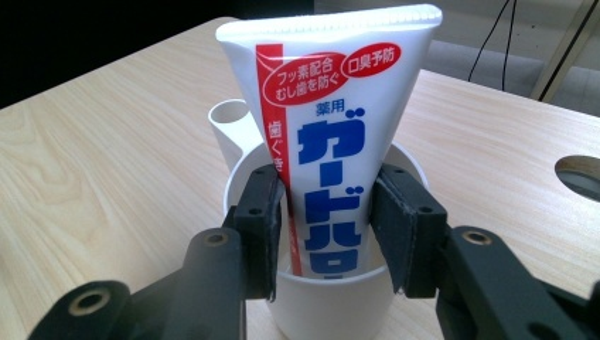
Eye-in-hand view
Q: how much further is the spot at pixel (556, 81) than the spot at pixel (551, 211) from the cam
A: Approximately 924 millimetres
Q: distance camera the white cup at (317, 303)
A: Approximately 91 millimetres
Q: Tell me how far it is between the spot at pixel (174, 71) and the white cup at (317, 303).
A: Approximately 403 millimetres
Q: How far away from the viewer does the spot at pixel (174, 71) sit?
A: Approximately 412 millimetres
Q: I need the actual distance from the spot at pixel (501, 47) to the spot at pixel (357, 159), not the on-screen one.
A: Approximately 1414 millimetres
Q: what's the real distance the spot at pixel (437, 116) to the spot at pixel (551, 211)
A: Approximately 123 millimetres
